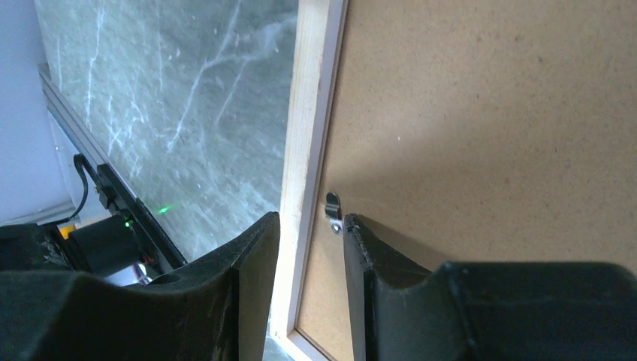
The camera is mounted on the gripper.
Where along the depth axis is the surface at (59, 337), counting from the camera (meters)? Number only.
0.031

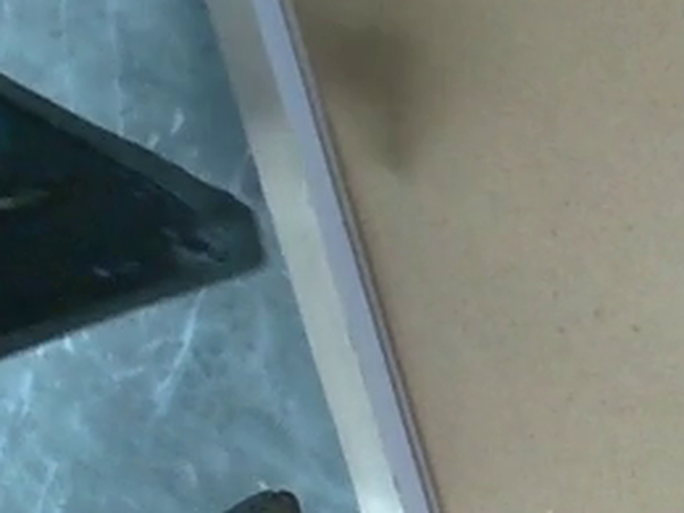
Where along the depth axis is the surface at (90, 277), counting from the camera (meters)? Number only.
0.214

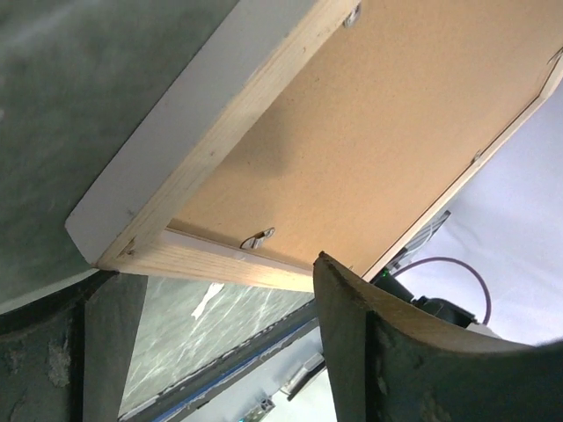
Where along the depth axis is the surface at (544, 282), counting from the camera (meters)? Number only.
0.699

